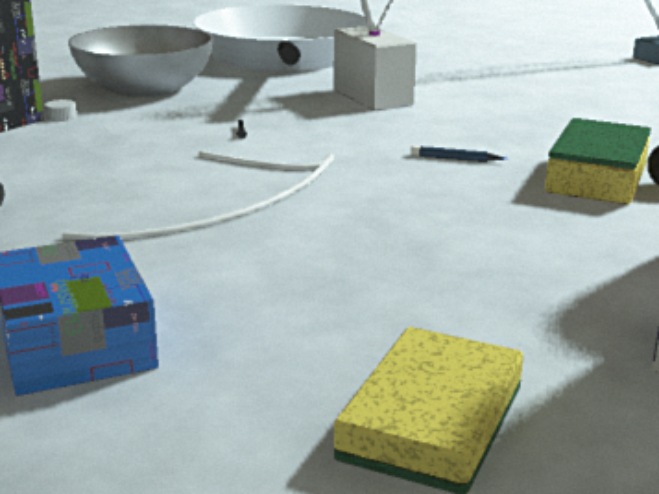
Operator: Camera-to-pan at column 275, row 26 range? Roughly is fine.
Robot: 1397 mm
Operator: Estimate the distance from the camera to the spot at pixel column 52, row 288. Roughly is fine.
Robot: 566 mm
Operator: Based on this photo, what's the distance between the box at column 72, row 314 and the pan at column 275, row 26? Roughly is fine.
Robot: 930 mm
